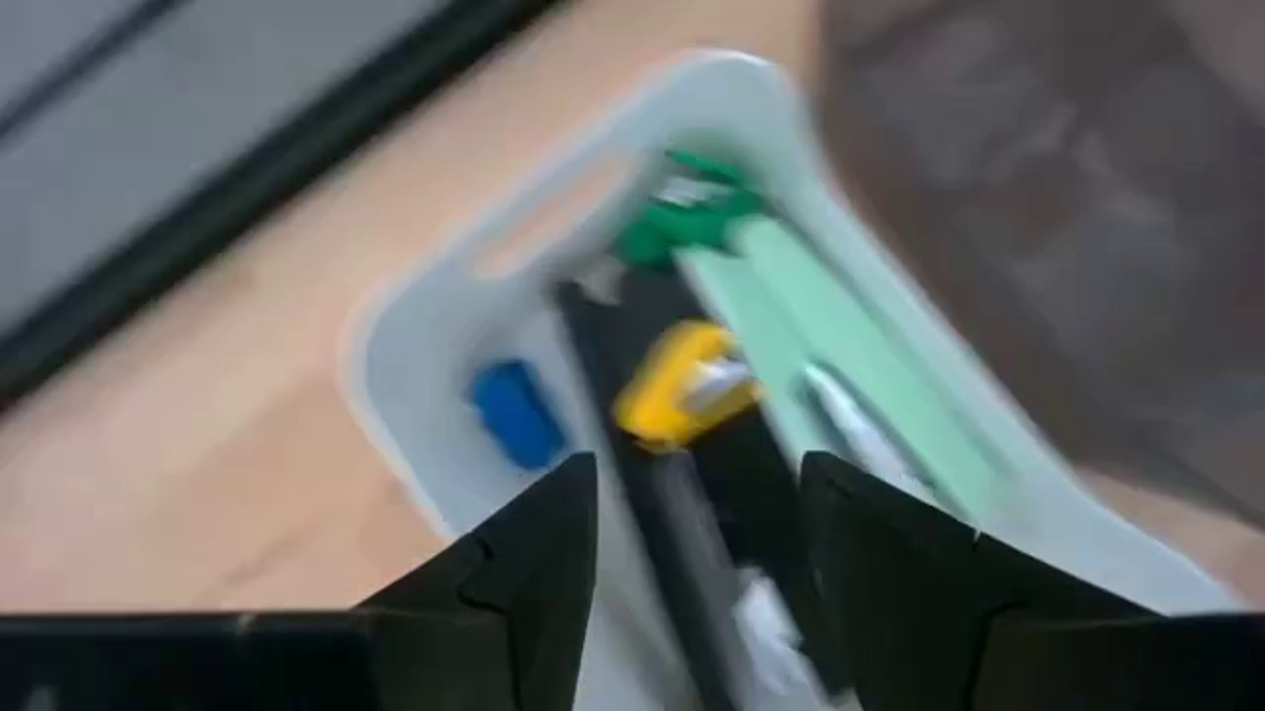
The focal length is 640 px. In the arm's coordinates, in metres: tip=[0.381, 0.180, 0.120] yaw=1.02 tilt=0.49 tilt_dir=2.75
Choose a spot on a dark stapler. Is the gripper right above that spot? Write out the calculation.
Dark stapler: at (680, 492)
Spot straight below the gripper: (697, 461)
Offset right in the image ≈ -0.005 m
Offset up in the image ≈ -0.010 m
Image right, in the arm's axes = (cos(yaw), sin(yaw)) = (cos(1.02), sin(1.02)) = (0.523, 0.852)
Image up, in the arm's axes = (-sin(yaw), cos(yaw)) = (-0.852, 0.523)
Move = offset right × image right + offset up × image up = -0.005 × (0.523, 0.852) + (-0.010) × (-0.852, 0.523) = (0.006, -0.009) m
New position = tip + move = (0.381, 0.180) + (0.006, -0.009) = (0.387, 0.171) m
Distance to move = √(0.006² + (-0.009)²) = 0.011 m
Lined up (within 0.02 m)? 0.011 < 0.02, so yes
